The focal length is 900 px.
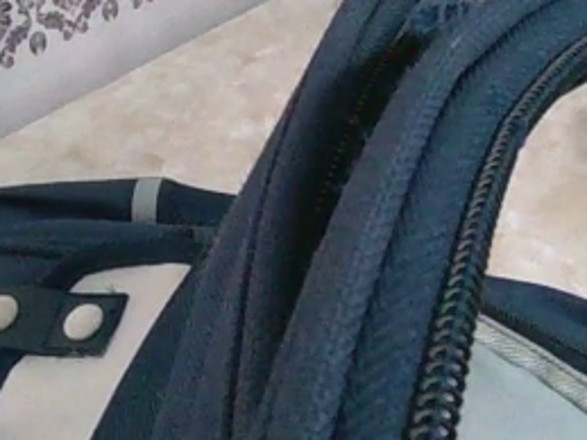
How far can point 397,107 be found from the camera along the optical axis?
0.087 meters

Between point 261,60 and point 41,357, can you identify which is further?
point 261,60

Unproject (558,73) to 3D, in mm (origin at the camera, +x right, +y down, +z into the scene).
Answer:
(29, -16, 99)

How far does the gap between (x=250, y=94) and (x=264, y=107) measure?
0.059ft

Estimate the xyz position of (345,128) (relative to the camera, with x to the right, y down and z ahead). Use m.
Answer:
(0.006, -0.011, 0.108)

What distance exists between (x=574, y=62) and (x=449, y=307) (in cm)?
4.2

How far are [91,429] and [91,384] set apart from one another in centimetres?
1.8

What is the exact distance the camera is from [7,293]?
1.026 ft

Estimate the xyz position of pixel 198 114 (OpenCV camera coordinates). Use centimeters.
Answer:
(-6.1, -6.8, 57.2)

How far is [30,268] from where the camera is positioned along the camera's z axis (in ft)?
1.072

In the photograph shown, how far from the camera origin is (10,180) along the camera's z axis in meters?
0.512

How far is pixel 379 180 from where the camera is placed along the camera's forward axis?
81mm

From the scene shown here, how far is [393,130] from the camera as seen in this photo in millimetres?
84

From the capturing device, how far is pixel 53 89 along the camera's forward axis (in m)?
0.575

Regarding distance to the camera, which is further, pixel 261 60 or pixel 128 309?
pixel 261 60

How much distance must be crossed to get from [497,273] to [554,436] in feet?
0.585

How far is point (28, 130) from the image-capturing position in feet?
1.794

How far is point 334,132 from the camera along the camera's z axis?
10.8 cm

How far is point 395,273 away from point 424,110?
0.74 inches
